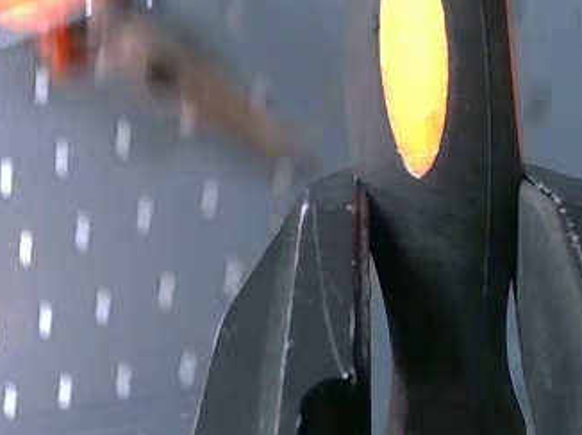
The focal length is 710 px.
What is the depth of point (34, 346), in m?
0.233
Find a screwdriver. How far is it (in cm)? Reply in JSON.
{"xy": [425, 148], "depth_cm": 9.0}
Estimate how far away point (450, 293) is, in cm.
9.0
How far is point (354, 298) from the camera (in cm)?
7.1
